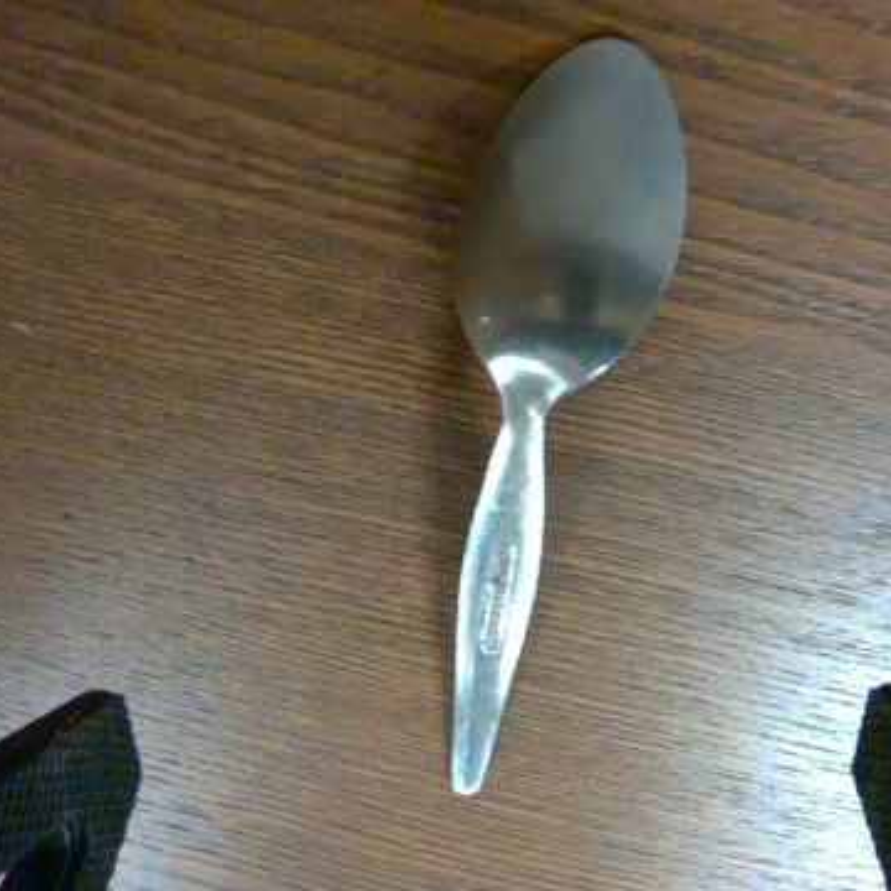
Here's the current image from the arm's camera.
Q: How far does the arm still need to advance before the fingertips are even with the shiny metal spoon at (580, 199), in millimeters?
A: about 32 mm
